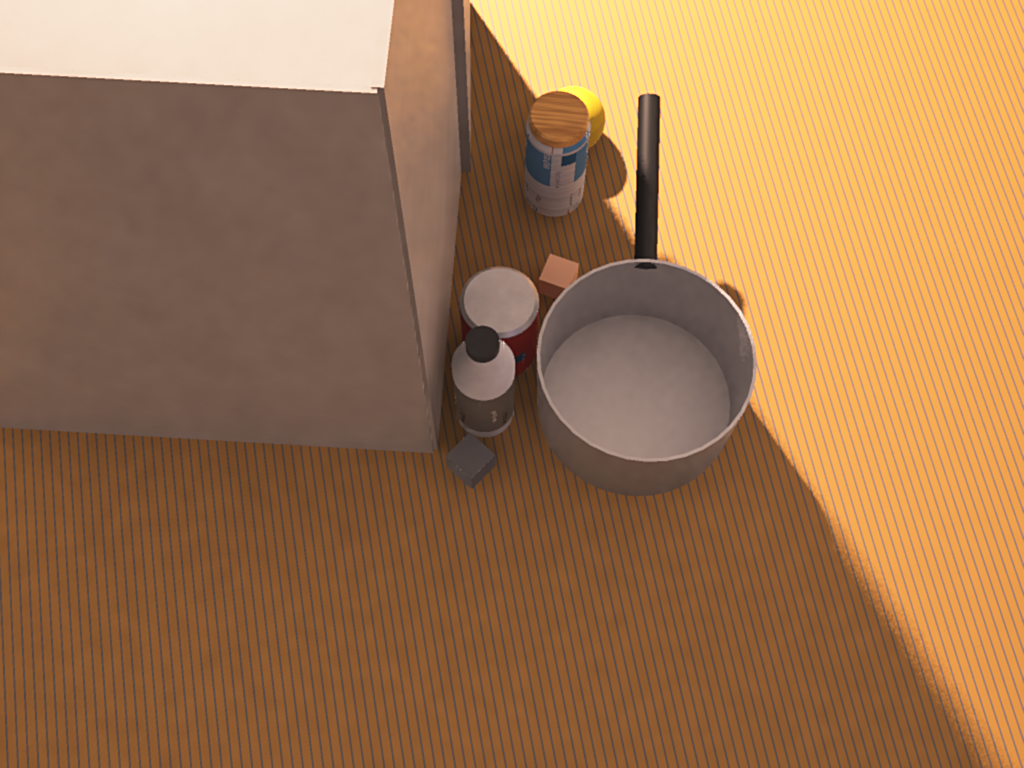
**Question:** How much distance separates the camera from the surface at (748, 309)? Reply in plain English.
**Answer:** Close to 130.0cm.

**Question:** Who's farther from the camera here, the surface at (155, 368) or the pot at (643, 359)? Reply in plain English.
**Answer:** The more distant is the pot at (643, 359).

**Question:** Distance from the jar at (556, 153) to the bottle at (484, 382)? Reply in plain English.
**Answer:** 24.7cm or so.

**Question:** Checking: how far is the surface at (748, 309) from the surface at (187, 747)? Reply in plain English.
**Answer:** I'd say 68.6cm.

